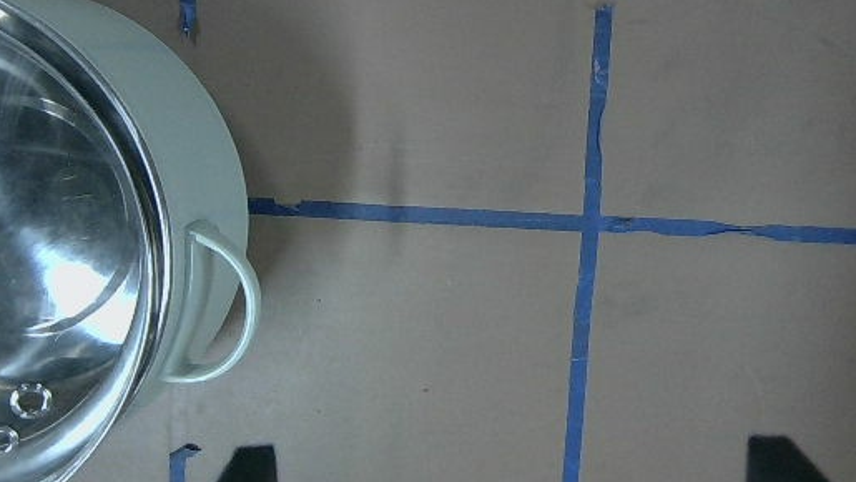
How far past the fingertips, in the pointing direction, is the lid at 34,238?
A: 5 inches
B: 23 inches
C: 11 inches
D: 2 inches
C: 11 inches
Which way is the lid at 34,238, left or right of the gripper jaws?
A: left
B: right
A: left
